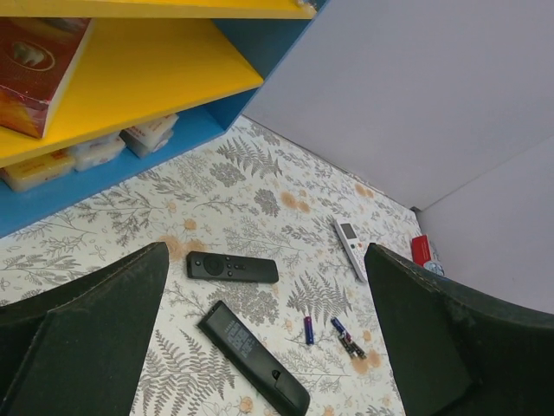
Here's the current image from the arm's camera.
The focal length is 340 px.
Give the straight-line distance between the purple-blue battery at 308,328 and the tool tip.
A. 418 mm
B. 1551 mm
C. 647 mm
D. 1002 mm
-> A
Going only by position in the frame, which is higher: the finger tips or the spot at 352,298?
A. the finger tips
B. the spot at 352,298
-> A
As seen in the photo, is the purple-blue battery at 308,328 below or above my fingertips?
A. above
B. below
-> B
